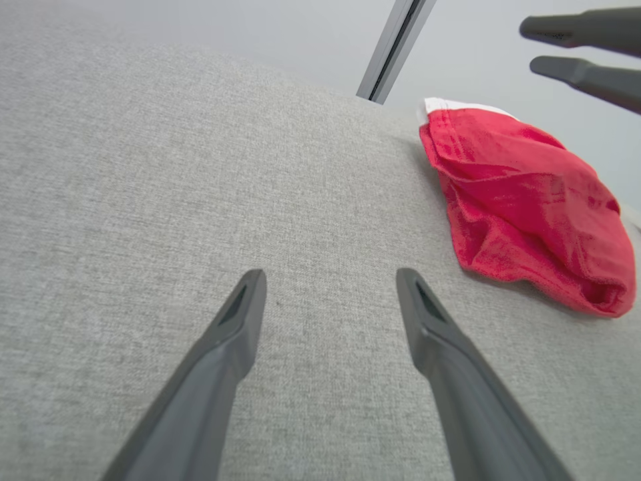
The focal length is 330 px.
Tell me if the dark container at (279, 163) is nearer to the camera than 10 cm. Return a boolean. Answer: I'd need a view that shows the dark container, and this one doesn't.
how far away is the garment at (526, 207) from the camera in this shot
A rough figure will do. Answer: 21 cm
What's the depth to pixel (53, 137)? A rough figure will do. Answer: 17 cm
